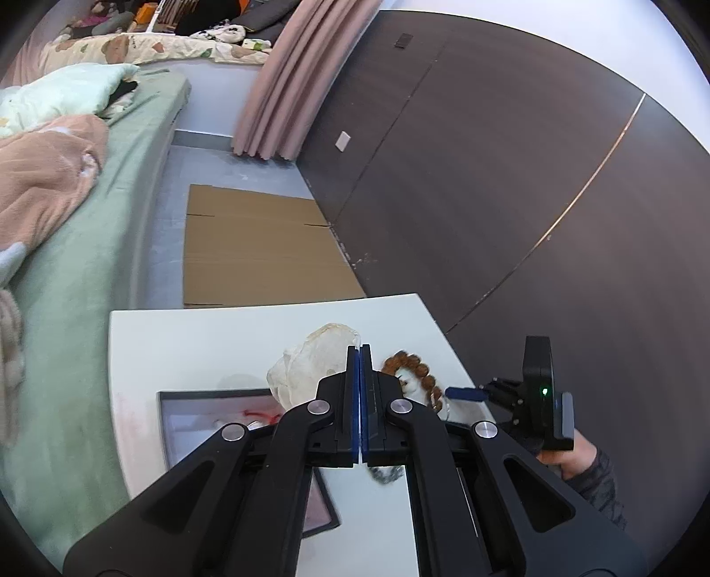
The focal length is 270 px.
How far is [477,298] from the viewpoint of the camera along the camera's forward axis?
739 mm

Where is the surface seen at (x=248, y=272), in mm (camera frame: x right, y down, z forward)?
(-376, -44, 915)

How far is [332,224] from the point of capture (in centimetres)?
133.0

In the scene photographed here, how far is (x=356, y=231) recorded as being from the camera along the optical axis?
1183 mm

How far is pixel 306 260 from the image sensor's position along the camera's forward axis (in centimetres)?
110.7

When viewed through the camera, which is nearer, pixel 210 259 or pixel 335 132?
pixel 210 259

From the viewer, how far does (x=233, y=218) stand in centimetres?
106.0

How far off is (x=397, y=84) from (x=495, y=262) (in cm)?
88.3

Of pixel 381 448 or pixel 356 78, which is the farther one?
pixel 356 78

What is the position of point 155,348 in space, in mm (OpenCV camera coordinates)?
(-189, 61, 203)

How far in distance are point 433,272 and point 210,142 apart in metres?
1.46

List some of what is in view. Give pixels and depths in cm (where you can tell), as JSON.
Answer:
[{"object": "dark wall panel", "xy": [488, 178], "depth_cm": 69.5}, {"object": "sheer cream pouch", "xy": [311, 364]}, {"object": "dark jewelry box", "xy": [178, 400], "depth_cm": 14.9}]

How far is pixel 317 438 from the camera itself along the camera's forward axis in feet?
0.23

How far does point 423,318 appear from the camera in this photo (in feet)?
1.42

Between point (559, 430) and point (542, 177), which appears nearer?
point (559, 430)

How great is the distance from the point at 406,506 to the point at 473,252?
2.283 feet

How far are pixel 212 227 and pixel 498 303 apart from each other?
1045 millimetres

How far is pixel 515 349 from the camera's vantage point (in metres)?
0.64
